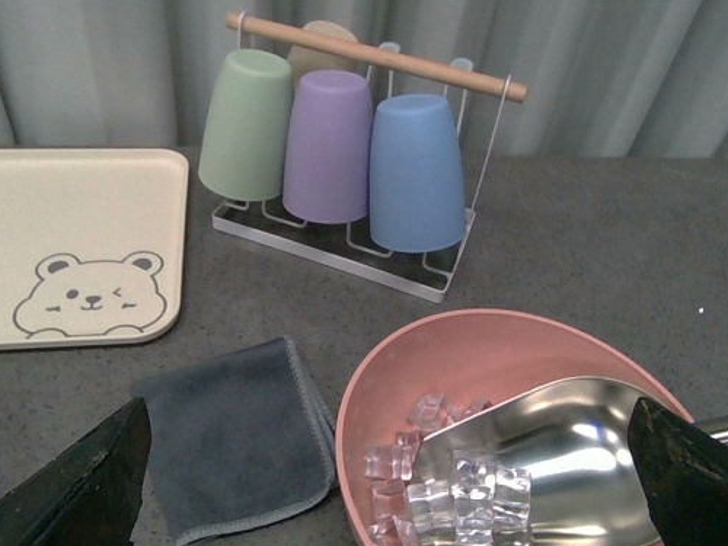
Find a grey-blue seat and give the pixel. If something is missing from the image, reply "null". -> null
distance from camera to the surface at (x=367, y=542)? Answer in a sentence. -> I'd say 24.7 cm.
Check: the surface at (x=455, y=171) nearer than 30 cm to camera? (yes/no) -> no
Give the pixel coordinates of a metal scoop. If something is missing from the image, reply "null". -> (x=549, y=459)
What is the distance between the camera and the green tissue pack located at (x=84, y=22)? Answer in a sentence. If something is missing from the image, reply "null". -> null
